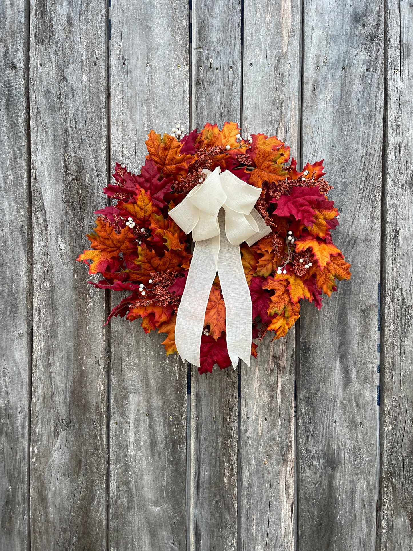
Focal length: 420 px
Q1. Give me the width of the bow tail at (234, 298), please. Tell me briefly.
A1. Width-wise, the bow tail at (234, 298) comes in at 5.9 centimeters.

Q2. What's the actual width across the red maple leaf at (299, 204)? Use a full sentence.
A2. For the red maple leaf at (299, 204), the width is 10.9 centimeters.

Q3. In three-dimensional space, how far apart are the red maple leaf at (299, 204) and the bow tail at (234, 298)? Reply in plain English.
A3. Straight-line distance, the red maple leaf at (299, 204) to the bow tail at (234, 298): 24.6 centimeters.

Q4. I'm curious how long the bow tail at (234, 298) is. Use a full sentence.
A4. End to end, the bow tail at (234, 298) spans about 34.9 centimeters.

Q5. Estimate the distance from the camera to the bow tail at (234, 298). Use a full sentence.
A5. From the lens, the bow tail at (234, 298) is about 92.5 centimeters away.

